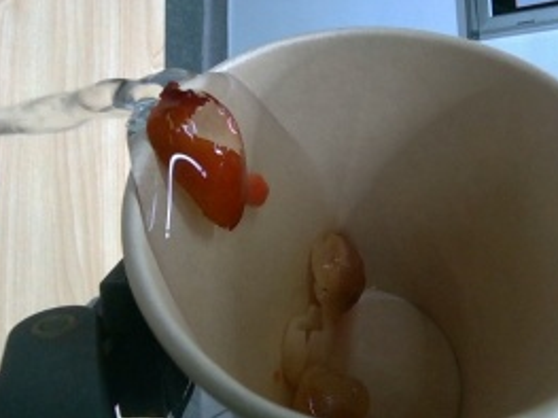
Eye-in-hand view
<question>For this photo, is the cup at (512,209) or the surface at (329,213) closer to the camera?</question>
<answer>cup at (512,209)</answer>
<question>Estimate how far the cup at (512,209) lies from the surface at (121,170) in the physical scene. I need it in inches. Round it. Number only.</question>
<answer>16</answer>
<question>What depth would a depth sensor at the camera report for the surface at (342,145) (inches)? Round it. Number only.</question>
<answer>5</answer>
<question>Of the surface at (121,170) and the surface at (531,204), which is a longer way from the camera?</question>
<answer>surface at (121,170)</answer>
